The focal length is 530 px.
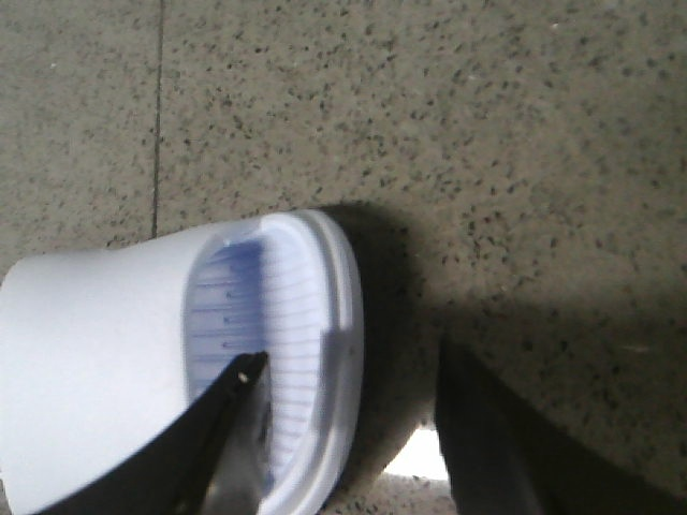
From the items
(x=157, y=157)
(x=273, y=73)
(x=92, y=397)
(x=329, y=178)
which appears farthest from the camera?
(x=157, y=157)

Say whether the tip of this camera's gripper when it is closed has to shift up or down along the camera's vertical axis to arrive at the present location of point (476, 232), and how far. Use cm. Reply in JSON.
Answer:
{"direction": "up", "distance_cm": 3.6}

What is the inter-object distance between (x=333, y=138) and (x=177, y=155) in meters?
0.083

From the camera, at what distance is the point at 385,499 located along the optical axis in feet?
0.517

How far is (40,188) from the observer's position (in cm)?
29.4

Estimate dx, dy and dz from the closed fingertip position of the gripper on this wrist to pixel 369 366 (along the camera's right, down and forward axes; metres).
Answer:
(0.006, 0.007, 0.051)

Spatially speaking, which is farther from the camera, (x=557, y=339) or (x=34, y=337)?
(x=34, y=337)

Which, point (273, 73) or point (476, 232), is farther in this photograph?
point (273, 73)

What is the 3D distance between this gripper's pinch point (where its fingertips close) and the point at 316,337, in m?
0.029

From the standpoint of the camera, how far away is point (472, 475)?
0.084m

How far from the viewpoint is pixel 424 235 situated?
16.4 cm

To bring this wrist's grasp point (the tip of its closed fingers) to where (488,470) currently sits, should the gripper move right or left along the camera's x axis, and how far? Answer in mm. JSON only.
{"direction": "right", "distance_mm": 18}

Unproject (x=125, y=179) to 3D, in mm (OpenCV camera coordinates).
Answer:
(-102, -31, 252)

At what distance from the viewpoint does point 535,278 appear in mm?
144

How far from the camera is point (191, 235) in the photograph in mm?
167

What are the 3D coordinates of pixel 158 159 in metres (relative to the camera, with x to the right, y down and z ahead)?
(-0.083, -0.039, 0.241)

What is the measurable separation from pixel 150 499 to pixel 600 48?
0.487 ft

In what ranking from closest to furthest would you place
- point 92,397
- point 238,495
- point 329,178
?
point 238,495, point 92,397, point 329,178

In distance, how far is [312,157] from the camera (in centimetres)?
19.2

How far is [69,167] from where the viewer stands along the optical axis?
11.08 inches

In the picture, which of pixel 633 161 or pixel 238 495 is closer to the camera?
pixel 238 495

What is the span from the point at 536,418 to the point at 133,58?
255 millimetres

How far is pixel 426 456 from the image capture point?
153 mm

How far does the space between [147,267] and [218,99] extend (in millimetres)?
93

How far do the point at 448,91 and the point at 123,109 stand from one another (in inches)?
6.71

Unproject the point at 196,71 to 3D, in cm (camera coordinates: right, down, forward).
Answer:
(-6.4, -7.7, 23.6)

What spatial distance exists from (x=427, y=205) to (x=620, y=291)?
0.058m
